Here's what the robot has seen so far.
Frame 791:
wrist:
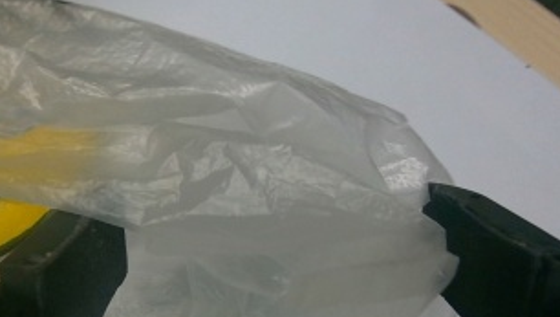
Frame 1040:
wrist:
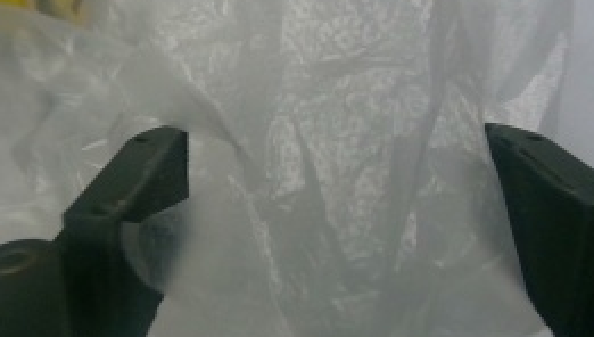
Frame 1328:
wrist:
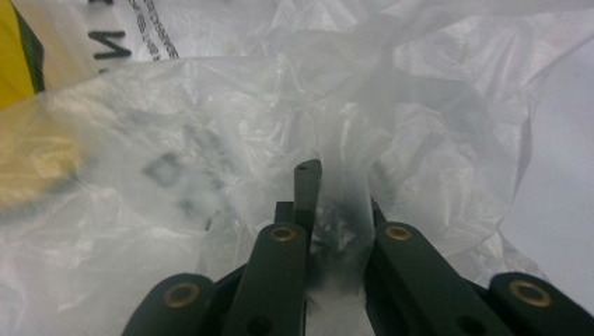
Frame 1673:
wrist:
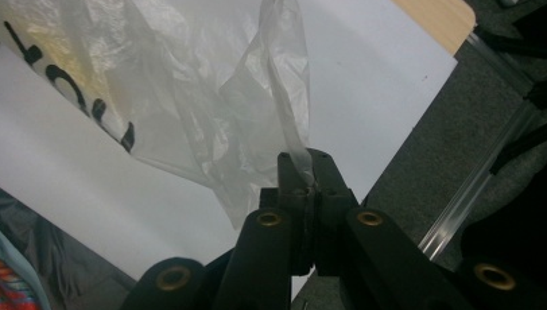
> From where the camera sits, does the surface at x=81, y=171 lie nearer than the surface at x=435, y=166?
Yes
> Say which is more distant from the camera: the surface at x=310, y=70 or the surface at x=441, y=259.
surface at x=441, y=259
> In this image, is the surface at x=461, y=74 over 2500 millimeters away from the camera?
No
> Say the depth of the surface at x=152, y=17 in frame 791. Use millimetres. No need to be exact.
240
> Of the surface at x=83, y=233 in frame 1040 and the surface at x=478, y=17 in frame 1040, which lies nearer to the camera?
surface at x=83, y=233 in frame 1040
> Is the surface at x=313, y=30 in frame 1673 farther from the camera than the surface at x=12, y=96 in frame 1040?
Yes
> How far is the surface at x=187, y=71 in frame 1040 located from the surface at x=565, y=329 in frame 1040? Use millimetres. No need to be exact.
117
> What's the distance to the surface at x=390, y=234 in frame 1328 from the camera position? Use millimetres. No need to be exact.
71
